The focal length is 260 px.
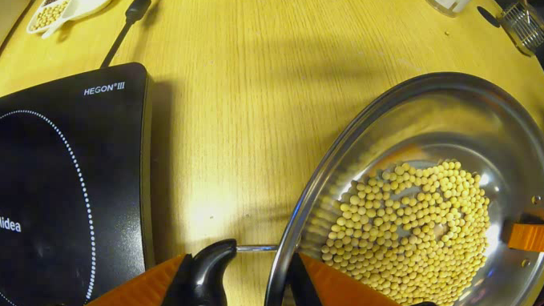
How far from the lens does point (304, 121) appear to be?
0.184 meters

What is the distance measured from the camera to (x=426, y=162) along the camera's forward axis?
18.7cm

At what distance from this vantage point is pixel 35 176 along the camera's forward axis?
0.123 m

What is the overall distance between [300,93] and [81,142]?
161mm

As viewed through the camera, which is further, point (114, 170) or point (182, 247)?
point (182, 247)

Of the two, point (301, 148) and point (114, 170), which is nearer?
point (114, 170)

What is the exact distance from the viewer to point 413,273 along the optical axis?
0.544 feet

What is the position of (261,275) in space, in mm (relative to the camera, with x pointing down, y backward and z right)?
(99, -163, -5)

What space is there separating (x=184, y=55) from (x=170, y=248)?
174mm

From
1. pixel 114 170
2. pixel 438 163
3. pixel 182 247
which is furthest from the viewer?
pixel 438 163

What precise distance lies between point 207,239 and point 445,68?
28.1 centimetres

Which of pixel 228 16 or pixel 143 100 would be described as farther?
pixel 228 16

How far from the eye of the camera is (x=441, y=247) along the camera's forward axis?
0.173 m

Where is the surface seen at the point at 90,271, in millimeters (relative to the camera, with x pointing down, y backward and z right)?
(87, -116, -114)

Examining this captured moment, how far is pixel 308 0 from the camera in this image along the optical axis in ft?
0.705

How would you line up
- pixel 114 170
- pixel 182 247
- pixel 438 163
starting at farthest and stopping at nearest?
1. pixel 438 163
2. pixel 182 247
3. pixel 114 170

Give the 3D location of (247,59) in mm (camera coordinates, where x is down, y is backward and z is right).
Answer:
(-86, -193, -19)

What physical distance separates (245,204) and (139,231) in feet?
0.238

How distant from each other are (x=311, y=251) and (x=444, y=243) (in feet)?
0.410

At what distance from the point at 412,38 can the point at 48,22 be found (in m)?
0.432

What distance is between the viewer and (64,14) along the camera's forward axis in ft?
0.632

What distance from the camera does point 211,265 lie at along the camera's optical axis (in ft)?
0.375

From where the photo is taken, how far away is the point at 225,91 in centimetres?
18.6
